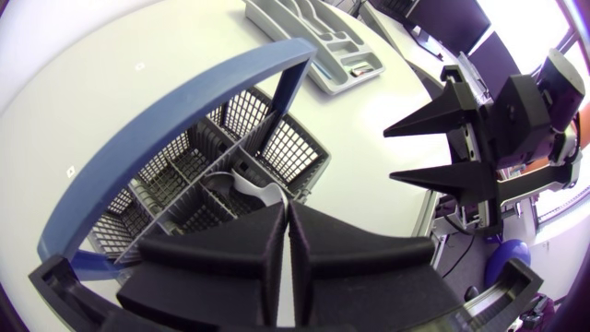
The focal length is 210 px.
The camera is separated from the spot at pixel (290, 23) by 0.47 meters.
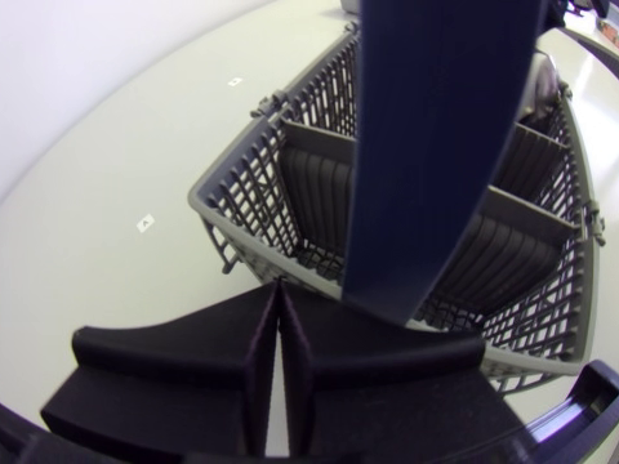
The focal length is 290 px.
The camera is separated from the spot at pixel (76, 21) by 0.29 meters.
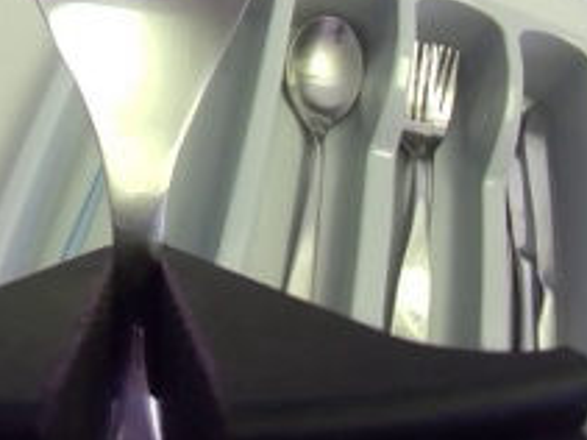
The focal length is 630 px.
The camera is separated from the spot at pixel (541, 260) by 0.33 meters.
